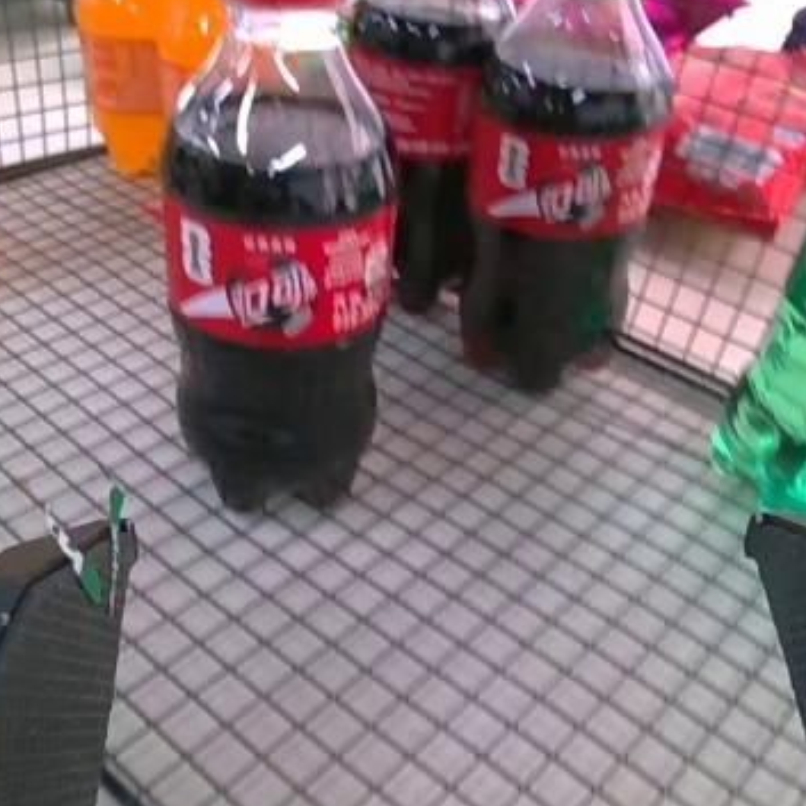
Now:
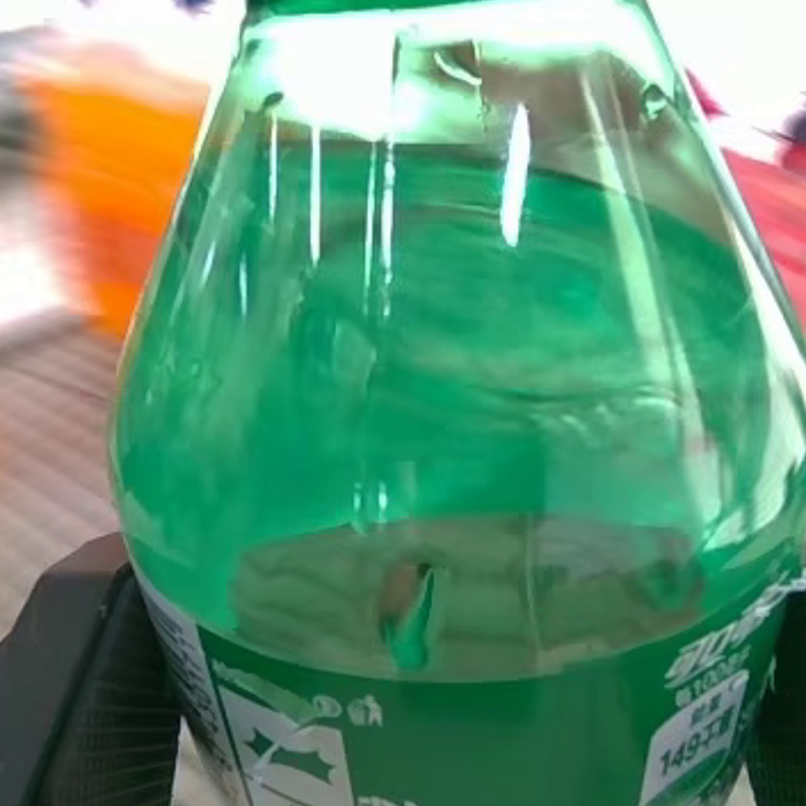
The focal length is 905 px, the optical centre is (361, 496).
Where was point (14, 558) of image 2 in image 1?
[21, 337]
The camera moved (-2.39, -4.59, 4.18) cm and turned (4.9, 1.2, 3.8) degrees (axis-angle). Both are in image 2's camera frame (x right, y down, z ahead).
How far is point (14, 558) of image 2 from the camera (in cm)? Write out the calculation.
In image 1: (21, 337)
Lens distortion: small
Without the rotation = (21, 337) rotated by (-4.9, -1.2, -3.8) degrees = (-4, 438)
Parallax in y = 438 - 558 = -120 px
Pixels from centre = 438 - 496 = -58 px
Depth = (focal length * move down - pixels from centre * move ahead) / parallax = (905 * (-4.59) - (-58) * 4.18) / (-120) = (-4153.95 - (-242.44)) / (-120) = -3911.51 / (-120) = 32.6 cm
